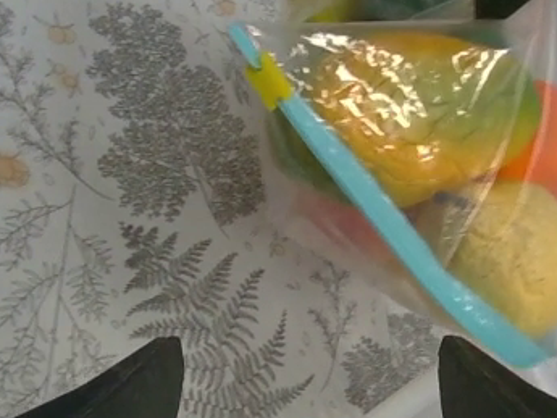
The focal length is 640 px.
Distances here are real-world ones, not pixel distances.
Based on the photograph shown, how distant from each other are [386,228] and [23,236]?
20.7cm

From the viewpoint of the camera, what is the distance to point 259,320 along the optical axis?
0.379 metres

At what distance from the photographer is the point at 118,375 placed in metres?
0.114

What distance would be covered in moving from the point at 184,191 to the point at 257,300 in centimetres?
7.9

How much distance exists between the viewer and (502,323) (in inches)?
9.56

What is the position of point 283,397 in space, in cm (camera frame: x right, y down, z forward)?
(0.3, 11.2, 36.8)

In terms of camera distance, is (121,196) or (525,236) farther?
(121,196)

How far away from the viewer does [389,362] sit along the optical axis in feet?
1.348

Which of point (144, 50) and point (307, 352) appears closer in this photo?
point (307, 352)

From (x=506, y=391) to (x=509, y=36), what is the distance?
0.174 meters

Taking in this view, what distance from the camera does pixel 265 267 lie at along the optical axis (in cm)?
39.4

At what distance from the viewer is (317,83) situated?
212 mm

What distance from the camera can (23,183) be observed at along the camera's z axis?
34.6 cm

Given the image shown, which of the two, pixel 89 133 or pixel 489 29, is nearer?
pixel 489 29

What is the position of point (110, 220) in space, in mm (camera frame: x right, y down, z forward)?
(-93, 7, 361)

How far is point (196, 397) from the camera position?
345 mm

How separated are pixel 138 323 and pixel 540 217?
0.701ft
